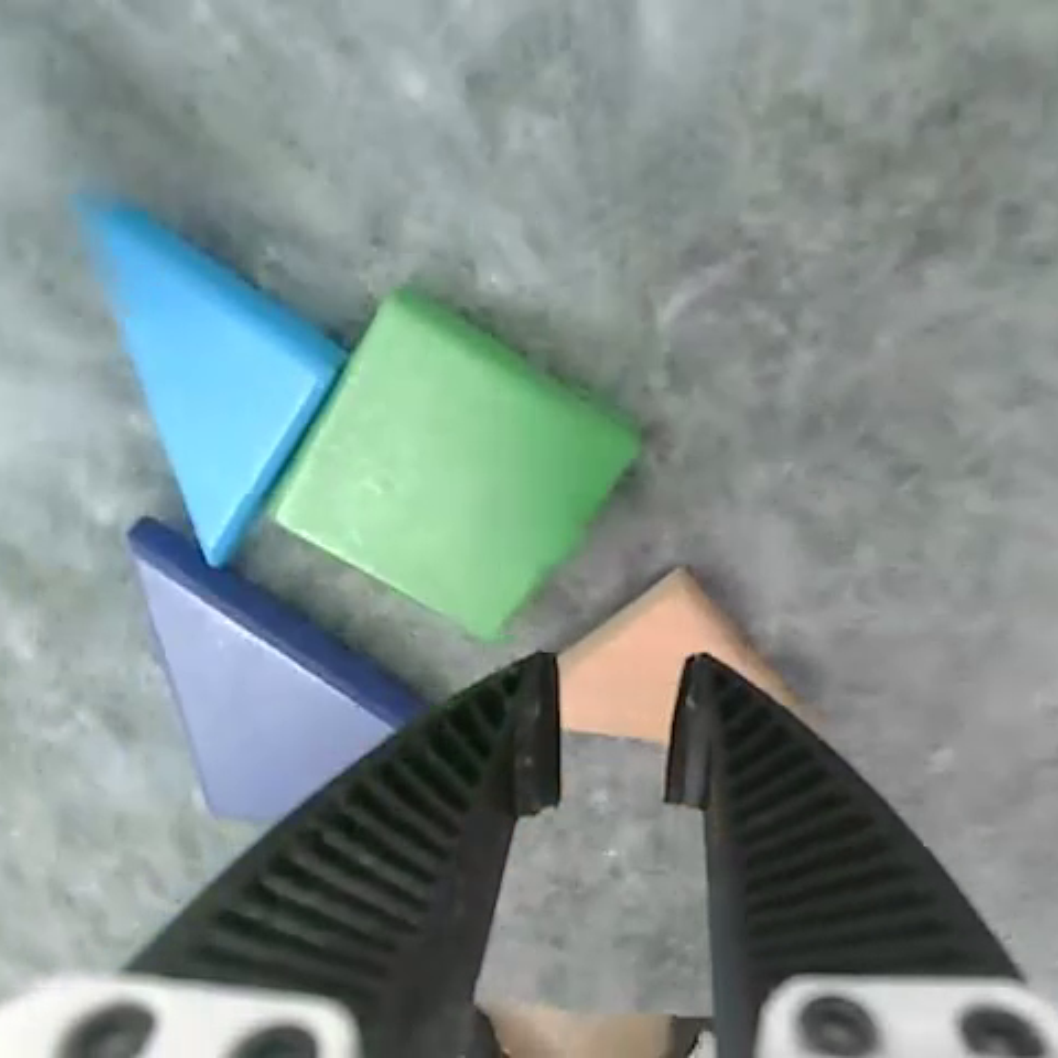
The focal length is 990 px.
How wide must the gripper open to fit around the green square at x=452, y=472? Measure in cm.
4 cm
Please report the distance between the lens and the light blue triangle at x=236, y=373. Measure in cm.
Somewhere near 12 cm.
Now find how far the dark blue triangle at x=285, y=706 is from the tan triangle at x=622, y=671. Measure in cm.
Just about 5 cm.
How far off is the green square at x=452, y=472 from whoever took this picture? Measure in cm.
I'd say 13 cm.
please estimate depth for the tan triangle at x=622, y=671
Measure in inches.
Around 6 in.
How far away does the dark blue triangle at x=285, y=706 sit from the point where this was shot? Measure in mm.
About 144 mm from the camera.
